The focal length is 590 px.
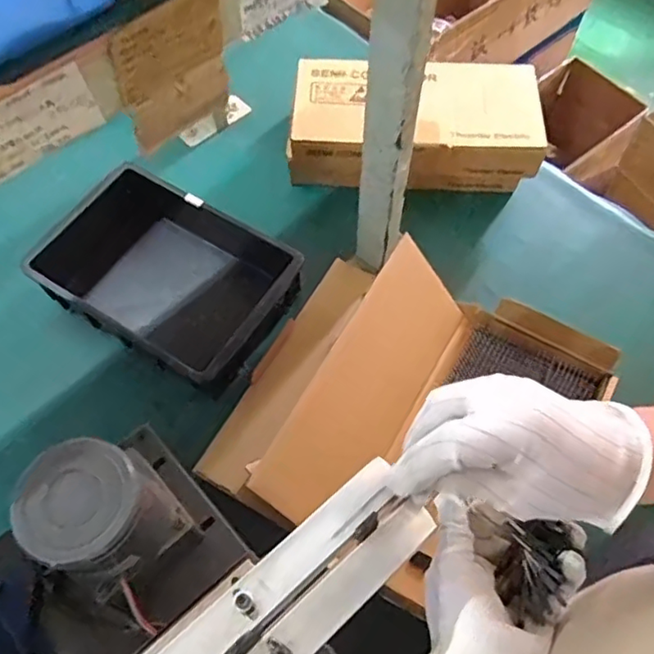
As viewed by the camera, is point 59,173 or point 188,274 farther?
point 59,173

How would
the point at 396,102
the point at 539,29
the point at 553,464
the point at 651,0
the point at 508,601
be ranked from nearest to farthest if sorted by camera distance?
the point at 553,464
the point at 508,601
the point at 396,102
the point at 539,29
the point at 651,0

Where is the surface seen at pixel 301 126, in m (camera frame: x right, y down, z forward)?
(-0.034, -0.263, 0.782)

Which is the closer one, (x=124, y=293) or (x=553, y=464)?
(x=553, y=464)

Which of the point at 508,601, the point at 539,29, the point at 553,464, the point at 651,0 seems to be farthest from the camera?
the point at 651,0

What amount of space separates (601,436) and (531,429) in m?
0.050

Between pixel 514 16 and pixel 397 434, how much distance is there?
111.0 cm

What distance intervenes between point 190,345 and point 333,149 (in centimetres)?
31.6

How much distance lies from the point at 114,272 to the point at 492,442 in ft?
2.120

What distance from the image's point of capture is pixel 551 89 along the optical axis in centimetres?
174.1

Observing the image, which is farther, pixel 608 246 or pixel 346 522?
pixel 608 246

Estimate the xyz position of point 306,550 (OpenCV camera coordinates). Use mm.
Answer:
(-12, 129, 338)

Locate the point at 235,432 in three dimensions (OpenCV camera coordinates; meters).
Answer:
(-0.106, 0.122, 0.679)

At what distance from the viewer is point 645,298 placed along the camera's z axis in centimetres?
78.5

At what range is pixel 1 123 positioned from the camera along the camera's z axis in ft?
1.154

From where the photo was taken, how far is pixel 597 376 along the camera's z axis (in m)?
0.688

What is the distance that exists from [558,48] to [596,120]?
250 mm

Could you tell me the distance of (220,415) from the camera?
731 mm

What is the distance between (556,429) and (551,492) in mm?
35

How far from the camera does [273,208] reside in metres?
0.960

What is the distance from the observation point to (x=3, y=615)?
438mm

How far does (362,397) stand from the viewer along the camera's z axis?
2.274ft

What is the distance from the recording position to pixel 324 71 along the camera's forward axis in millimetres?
841
